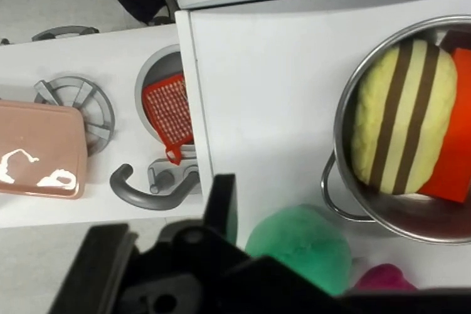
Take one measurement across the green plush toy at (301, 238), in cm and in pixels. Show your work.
Physical size ≈ 6.2 cm
Edge pixels: (263, 220), (352, 263)
Apparent size = √((352 - 263)² + (263 - 220)²) = 99 px
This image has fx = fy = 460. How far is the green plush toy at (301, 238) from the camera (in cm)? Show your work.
Depth = focal length · physical size / apparent size = 460 · 6.2 / 99 = 28.8 cm
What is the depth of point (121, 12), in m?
1.150
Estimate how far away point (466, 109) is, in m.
0.273
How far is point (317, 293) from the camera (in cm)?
8.8
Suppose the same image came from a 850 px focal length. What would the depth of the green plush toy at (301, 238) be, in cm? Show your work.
Depth = focal length · physical size / apparent size = 850 · 6.2 / 99 = 53.2 cm
